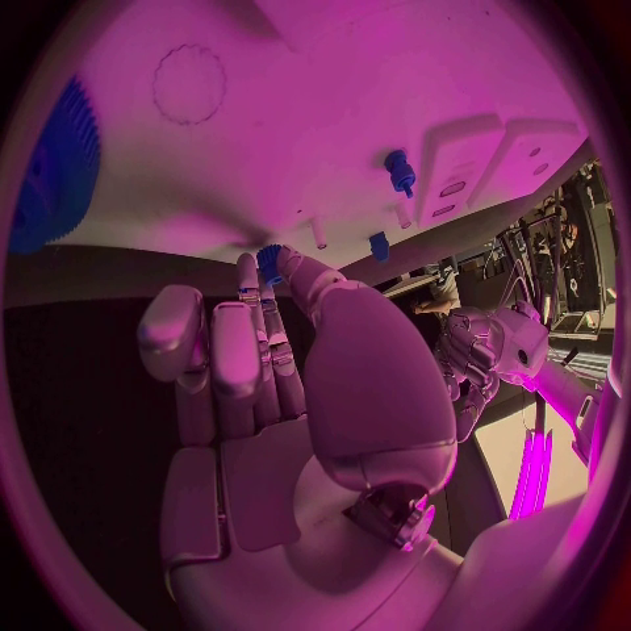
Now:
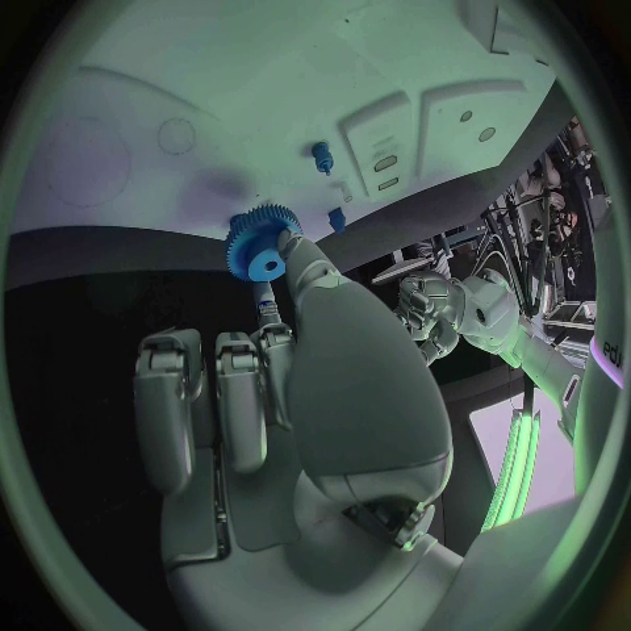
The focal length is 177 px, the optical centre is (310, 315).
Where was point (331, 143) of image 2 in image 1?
[411, 156]
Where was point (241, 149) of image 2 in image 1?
[299, 134]
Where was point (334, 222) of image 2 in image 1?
[376, 248]
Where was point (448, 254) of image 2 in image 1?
[456, 271]
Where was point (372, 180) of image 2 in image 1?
[432, 205]
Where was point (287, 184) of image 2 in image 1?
[340, 201]
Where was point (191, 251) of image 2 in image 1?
[198, 277]
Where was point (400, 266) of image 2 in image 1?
[406, 283]
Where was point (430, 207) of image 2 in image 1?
[460, 231]
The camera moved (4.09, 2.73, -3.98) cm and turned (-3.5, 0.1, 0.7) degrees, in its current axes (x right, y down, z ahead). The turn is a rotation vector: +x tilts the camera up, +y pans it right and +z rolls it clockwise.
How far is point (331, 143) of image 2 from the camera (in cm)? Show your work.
In image 1: (411, 156)
Lens distortion: too large to triangulate
Depth ≈ 11.3 cm
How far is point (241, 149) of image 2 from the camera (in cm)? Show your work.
In image 1: (299, 134)
Lens distortion: too large to triangulate
Depth ≈ 9.3 cm
